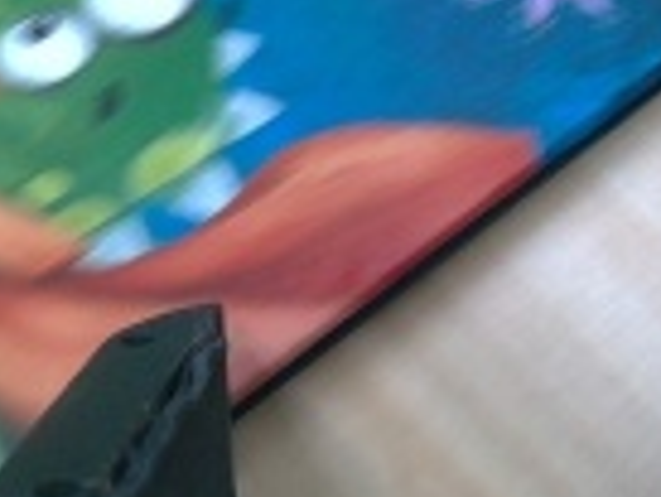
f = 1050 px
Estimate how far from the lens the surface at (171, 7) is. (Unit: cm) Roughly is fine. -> Roughly 13 centimetres
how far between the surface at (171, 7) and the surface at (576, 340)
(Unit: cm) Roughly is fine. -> Roughly 6 centimetres
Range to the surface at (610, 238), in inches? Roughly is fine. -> Roughly 5 inches
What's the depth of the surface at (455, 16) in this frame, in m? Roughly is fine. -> Roughly 0.13 metres
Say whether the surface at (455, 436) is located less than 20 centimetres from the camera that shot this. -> Yes
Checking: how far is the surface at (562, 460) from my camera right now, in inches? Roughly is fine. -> Roughly 4 inches
